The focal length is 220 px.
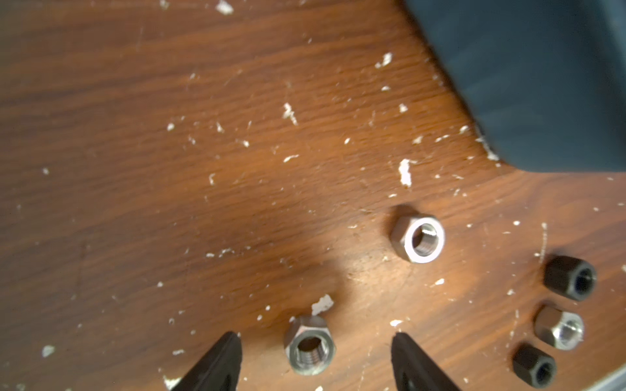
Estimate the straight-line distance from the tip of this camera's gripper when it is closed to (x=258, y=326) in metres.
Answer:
0.034

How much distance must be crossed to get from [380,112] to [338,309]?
102 mm

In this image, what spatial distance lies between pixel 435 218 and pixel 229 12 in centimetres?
13.5

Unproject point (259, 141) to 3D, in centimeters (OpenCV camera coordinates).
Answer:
(-2.6, -3.2, 10.6)

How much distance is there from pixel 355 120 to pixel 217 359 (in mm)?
114

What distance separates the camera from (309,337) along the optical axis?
116 millimetres

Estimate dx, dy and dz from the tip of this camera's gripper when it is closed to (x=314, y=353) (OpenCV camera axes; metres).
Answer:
(0.000, 0.019, 0.020)

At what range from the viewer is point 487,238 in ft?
0.456

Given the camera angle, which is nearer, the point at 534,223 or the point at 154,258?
the point at 154,258

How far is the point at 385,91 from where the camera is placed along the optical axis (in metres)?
0.117

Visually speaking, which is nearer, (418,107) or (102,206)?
(102,206)

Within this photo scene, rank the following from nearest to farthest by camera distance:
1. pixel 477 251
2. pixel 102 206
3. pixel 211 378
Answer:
1. pixel 211 378
2. pixel 102 206
3. pixel 477 251

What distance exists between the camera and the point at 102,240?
0.315ft

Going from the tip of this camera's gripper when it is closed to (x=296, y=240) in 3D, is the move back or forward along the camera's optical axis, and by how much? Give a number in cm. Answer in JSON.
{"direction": "forward", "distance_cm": 1.8}

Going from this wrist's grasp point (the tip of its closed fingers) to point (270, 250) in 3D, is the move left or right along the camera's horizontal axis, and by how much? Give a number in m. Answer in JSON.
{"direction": "left", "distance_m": 0.022}

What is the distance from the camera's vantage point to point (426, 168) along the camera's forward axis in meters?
0.125

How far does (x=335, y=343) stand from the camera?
0.403 ft

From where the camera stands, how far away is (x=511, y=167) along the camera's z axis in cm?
13.8

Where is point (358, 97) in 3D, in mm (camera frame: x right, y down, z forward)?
(23, -56, 114)

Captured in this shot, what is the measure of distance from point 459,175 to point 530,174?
5.4cm

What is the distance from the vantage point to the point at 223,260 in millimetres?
107

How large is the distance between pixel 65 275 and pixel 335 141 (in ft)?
0.438

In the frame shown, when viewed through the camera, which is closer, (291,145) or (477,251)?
(291,145)

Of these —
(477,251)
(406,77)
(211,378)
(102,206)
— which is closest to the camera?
(211,378)

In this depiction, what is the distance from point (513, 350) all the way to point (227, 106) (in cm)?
23.1

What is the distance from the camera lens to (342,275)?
120mm

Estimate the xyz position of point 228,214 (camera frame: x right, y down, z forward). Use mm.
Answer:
(-41, 1, 106)
